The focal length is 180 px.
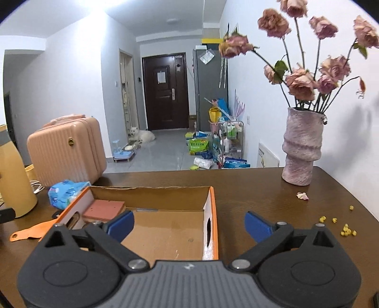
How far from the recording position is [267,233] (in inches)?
3.85

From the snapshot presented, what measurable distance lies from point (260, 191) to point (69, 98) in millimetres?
3110

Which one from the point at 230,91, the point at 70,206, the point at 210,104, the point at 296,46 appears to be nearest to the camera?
the point at 70,206

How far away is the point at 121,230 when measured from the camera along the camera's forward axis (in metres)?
0.108

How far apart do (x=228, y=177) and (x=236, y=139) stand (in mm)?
1476

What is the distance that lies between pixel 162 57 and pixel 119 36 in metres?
1.550

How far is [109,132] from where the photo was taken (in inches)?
103.29

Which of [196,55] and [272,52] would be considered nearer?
[272,52]

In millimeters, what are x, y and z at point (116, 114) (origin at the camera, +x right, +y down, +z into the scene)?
(-1324, -1021, 2853)

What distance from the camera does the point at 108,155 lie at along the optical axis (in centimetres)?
277.2

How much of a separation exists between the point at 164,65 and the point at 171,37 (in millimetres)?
819

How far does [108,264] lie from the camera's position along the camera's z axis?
0.168ft

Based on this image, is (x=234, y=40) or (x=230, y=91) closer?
(x=234, y=40)

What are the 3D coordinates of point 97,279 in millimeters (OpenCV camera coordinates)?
(-30, 35, 43)

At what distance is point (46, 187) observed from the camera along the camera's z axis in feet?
1.714

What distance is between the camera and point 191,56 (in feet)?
12.606

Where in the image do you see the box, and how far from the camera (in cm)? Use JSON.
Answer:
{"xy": [213, 213], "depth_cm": 30.0}

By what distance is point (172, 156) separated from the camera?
2.842m
